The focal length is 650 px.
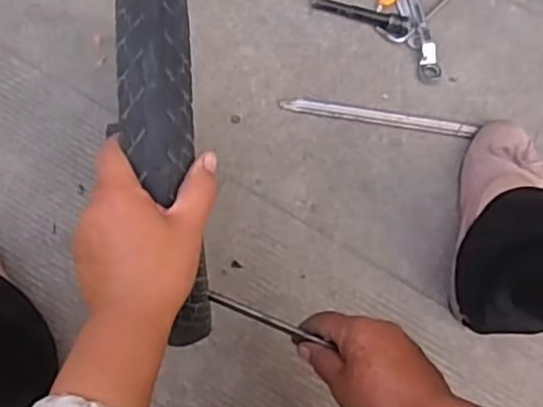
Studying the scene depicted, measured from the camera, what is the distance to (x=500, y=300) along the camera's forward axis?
2.327 ft

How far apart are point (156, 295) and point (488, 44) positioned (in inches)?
25.96

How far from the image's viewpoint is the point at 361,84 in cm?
84.1

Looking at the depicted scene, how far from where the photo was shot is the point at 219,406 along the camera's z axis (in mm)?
740

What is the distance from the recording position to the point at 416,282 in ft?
2.638

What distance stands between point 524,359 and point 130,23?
607 mm

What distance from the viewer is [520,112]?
0.871 metres

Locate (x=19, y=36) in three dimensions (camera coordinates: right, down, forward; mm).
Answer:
(-321, -213, 781)

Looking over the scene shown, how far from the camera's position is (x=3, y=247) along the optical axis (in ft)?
2.380

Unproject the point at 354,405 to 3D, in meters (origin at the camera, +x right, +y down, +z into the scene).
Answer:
(0.056, 0.141, 0.487)

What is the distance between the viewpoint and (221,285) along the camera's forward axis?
761 millimetres

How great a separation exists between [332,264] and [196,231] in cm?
39.0

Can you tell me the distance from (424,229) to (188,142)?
1.501 feet

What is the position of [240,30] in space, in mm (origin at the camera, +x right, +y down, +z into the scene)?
(-42, -223, 831)

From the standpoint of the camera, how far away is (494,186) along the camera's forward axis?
78.8 centimetres

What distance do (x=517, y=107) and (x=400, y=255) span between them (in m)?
0.248

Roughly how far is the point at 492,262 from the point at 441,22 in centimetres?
33.7

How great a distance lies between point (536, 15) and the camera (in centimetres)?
90.2
